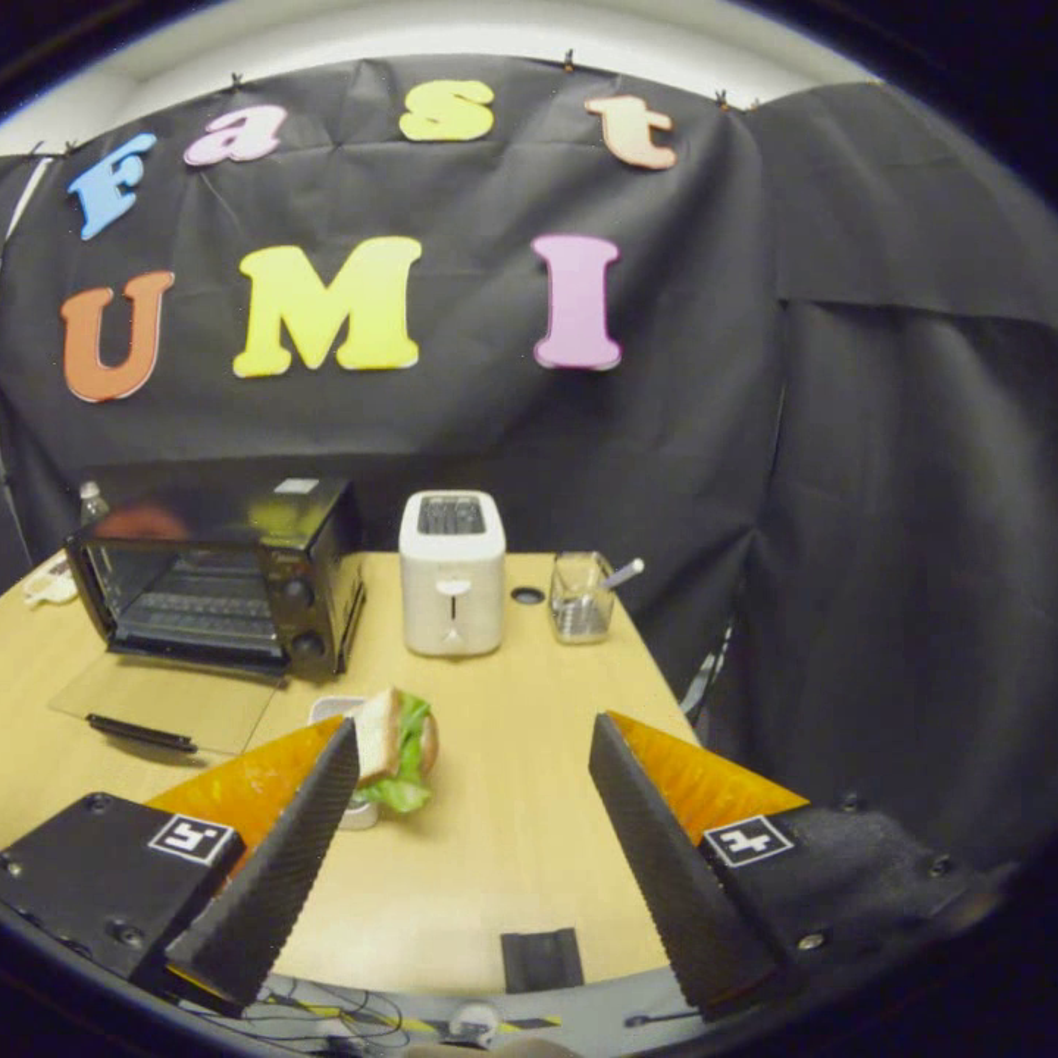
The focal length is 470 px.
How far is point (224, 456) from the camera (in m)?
0.813
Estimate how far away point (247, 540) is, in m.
0.442
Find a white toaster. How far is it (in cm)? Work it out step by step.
Pixel: (450, 573)
Edges: (401, 573), (504, 573)
Span in the image = 504 - 401 = 103 px
True span ≈ 11.6 cm
Distance = focal length · true span / span in the image = 470 · 11.6 / 103 = 52.9 cm
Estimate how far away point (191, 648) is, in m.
0.512
